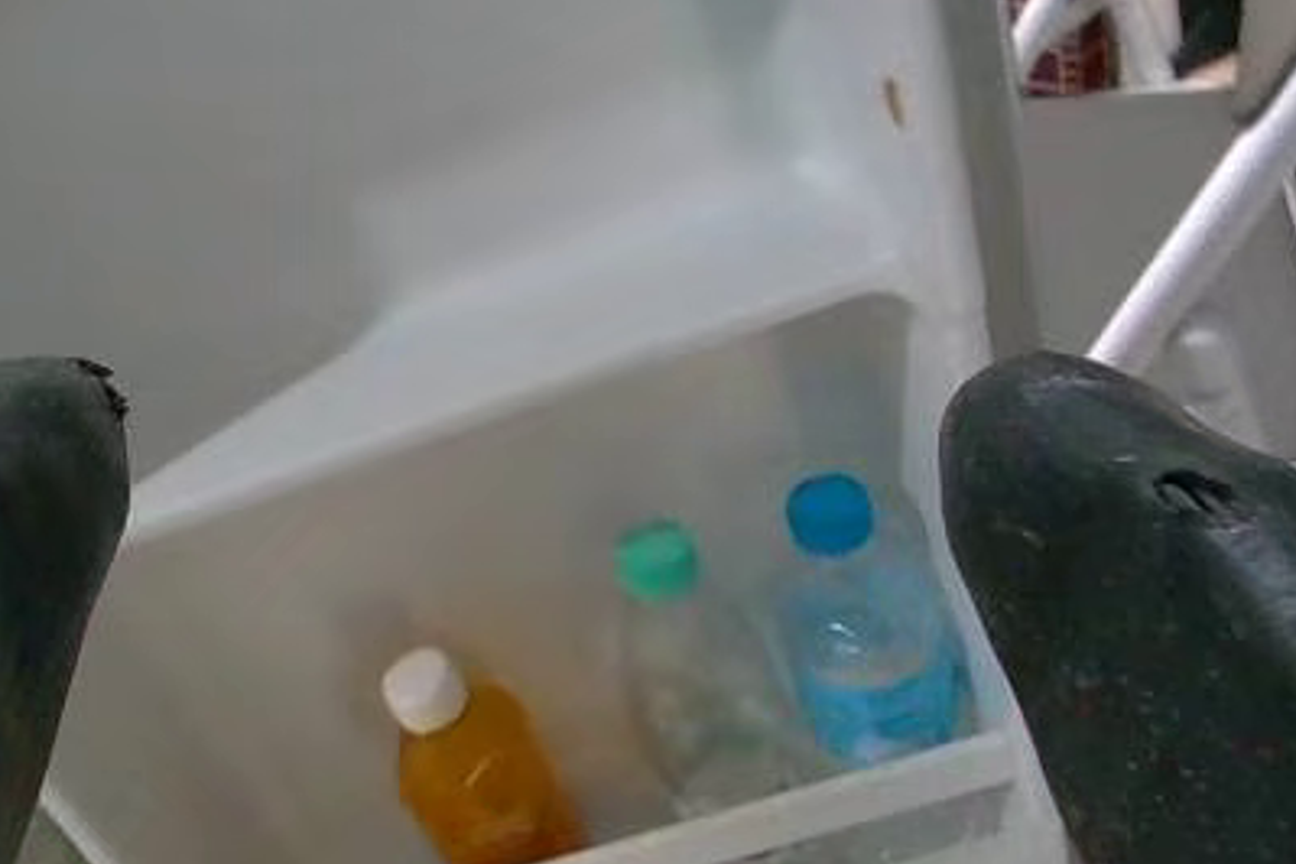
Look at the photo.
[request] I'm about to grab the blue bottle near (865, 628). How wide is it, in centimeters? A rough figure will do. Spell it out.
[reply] six centimetres
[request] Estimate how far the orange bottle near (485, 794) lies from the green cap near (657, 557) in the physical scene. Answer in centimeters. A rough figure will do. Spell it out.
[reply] thirteen centimetres
